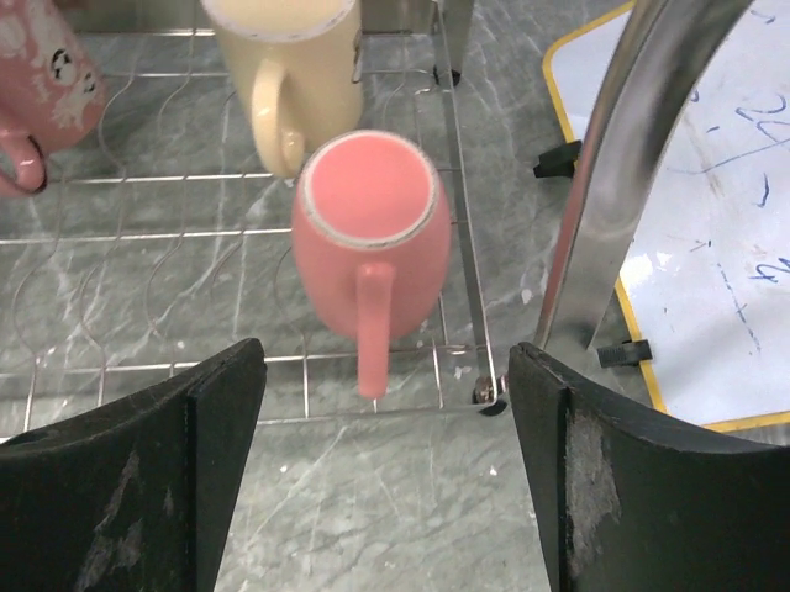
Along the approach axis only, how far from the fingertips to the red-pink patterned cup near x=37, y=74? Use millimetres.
Close to 177 mm.
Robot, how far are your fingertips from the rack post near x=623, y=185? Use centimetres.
The rack post near x=623, y=185 is 8.0 cm away.
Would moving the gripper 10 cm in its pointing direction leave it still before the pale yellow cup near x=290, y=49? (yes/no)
Yes
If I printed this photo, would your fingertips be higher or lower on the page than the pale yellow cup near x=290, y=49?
The fingertips are lower in the photo.
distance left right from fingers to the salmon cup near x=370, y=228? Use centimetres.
Estimate: 1.1 cm to the left.
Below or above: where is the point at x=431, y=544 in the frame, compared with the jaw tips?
In the frame, the point at x=431, y=544 is below the jaw tips.
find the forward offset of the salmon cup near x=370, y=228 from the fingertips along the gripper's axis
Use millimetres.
It's 62 mm.
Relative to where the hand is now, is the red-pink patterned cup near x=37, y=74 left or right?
Left, as far as I can tell.
